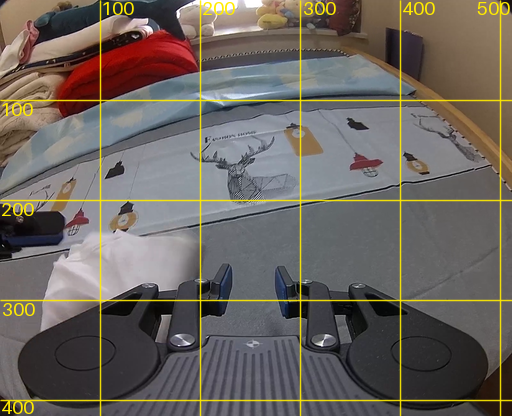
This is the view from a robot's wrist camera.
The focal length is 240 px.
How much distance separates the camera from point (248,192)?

about 16.3 inches

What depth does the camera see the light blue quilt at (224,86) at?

about 28.3 inches

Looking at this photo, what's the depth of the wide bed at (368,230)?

about 13.3 inches

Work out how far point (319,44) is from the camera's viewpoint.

about 43.1 inches

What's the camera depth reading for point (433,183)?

about 15.2 inches

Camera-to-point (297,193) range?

about 15.7 inches

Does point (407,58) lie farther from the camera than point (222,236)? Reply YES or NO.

YES

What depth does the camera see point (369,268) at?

about 11.7 inches

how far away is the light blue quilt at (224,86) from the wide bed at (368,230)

about 25.8 inches

